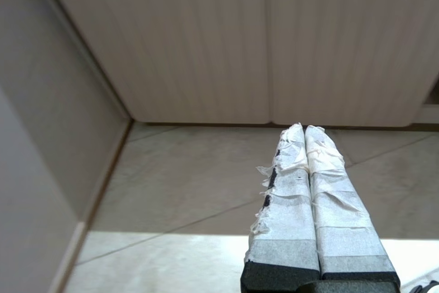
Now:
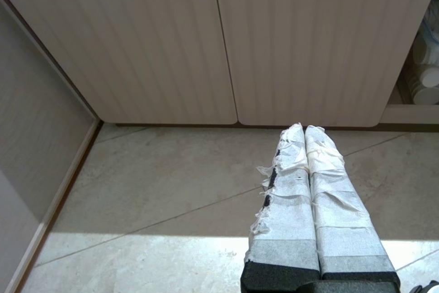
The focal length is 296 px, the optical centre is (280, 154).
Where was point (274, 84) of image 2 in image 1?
[312, 84]
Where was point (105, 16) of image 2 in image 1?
[152, 15]
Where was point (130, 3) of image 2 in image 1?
[180, 3]
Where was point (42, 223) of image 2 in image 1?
[81, 222]
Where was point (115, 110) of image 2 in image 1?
[149, 110]
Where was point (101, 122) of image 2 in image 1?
[132, 121]
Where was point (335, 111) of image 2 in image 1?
[370, 111]
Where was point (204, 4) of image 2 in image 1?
[253, 4]
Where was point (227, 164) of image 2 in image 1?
[260, 163]
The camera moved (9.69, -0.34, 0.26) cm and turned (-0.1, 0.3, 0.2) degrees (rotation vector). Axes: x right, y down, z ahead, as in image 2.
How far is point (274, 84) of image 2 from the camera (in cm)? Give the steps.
In image 1: (312, 84)
Lens distortion: small
Without the rotation = (312, 84) rotated by (0.1, -0.3, -0.2) degrees = (310, 83)
Parallax in x = 310 - 274 = 36 px
Pixels from centre = 310 - 280 = 30 px
Depth = (focal length · move right - pixels from centre · move ahead) / parallax = (296 · 9.69 - 30 · 0.26) / 36 = (2868.24 - 7.8) / 36 = 2860.44 / 36 = 79.5 cm
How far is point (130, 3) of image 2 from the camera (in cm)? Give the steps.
In image 1: (180, 3)
Lens distortion: small
Without the rotation = (180, 3) rotated by (0.1, -0.3, -0.2) degrees = (178, 2)
Parallax in x = 178 - 130 = 48 px
Pixels from centre = 178 - 280 = -102 px
Depth = (focal length · move right - pixels from centre · move ahead) / parallax = (296 · 9.69 - (-102) · 0.26) / 48 = (2868.24 - (-26.52)) / 48 = 2894.76 / 48 = 60.3 cm
